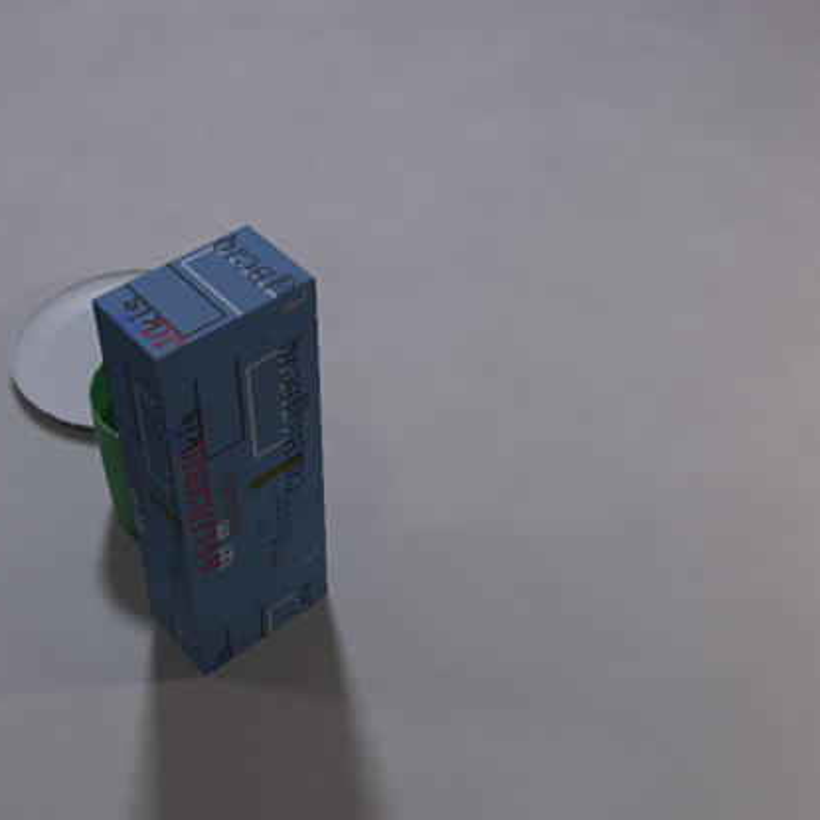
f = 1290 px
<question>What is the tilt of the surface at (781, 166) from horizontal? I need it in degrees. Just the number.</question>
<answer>0</answer>
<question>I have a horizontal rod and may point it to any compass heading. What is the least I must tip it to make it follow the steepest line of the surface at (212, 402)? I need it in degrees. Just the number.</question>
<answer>90</answer>
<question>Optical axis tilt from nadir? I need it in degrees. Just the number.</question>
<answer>44</answer>
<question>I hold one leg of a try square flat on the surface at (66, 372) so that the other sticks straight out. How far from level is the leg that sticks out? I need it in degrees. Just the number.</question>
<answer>90</answer>
